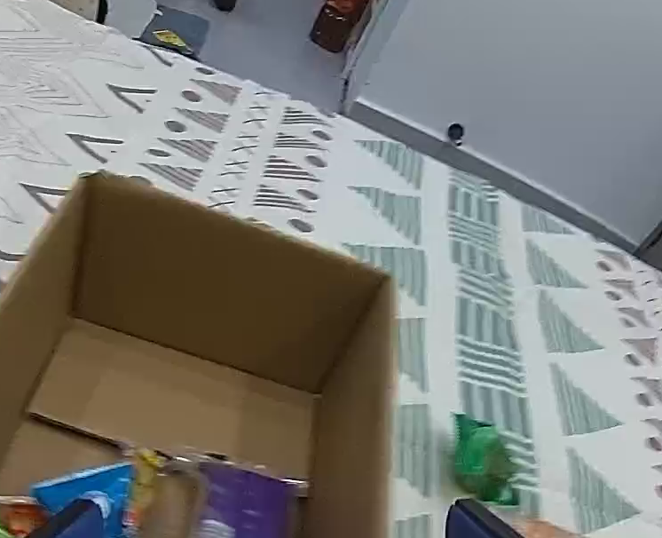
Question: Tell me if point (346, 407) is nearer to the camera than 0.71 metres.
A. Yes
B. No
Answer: A. Yes

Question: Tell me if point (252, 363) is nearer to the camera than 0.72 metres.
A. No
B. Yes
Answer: B. Yes

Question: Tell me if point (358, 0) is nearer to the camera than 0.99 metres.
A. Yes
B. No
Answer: B. No

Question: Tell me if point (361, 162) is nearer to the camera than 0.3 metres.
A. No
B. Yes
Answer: A. No

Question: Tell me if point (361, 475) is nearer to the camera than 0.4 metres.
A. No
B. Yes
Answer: B. Yes

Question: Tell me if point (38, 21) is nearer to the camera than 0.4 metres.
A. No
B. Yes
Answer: A. No

